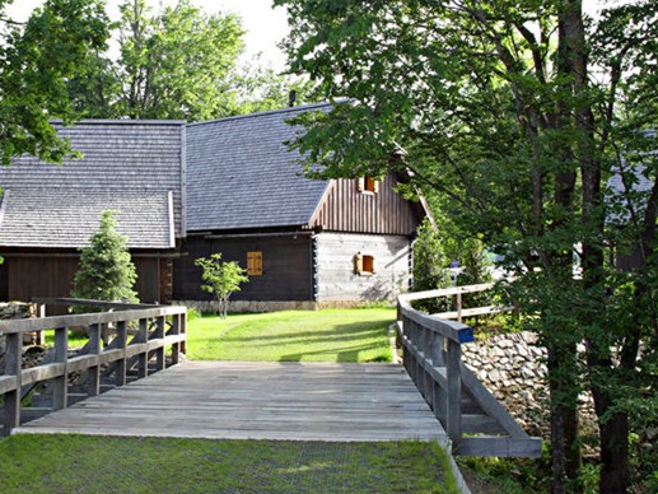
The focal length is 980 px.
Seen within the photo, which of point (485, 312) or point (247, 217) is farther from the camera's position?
point (247, 217)

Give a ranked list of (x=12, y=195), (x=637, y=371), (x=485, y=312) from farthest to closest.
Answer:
(x=12, y=195) > (x=485, y=312) > (x=637, y=371)

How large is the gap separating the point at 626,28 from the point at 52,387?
7046 millimetres

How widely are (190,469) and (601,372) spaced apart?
4.84 meters

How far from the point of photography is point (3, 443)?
281 inches

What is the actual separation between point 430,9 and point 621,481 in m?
6.08

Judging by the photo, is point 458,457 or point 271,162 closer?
point 458,457

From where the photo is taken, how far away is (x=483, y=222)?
12206 mm

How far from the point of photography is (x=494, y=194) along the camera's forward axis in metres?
12.9

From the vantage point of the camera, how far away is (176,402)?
990 cm

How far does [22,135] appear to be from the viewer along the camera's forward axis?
13902mm

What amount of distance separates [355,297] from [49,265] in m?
10.0

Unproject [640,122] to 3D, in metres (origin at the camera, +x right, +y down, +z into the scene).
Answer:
(3.11, -1.25, 10.19)

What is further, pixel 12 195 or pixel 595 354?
pixel 12 195

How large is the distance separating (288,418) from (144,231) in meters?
18.6

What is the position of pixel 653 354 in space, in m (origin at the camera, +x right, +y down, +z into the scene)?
(3.11, 1.04, 9.82)

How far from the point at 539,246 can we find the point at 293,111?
67.8ft

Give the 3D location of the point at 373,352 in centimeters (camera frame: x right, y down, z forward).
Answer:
(80, 192, 1812)

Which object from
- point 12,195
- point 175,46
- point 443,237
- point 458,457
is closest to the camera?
point 458,457

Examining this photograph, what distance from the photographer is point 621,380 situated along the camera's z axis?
9.87m

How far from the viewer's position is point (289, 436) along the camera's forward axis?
7845mm

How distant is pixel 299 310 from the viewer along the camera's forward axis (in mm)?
30006

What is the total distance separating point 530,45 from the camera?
12.5 metres
